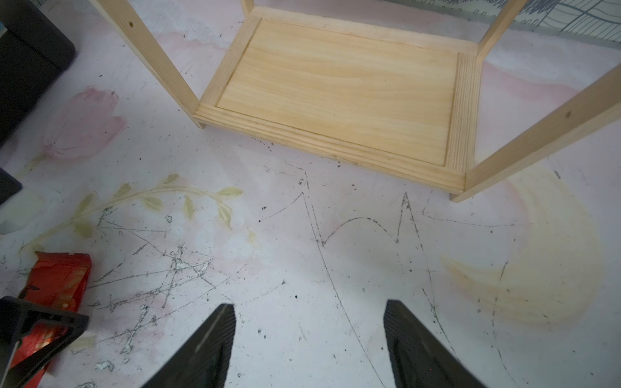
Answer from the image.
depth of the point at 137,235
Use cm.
23.2
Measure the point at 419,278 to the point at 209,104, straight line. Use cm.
28.0
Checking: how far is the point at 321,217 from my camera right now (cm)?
22.5
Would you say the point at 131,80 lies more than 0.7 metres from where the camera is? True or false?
False.
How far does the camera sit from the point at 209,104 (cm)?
25.2
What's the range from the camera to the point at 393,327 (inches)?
3.4
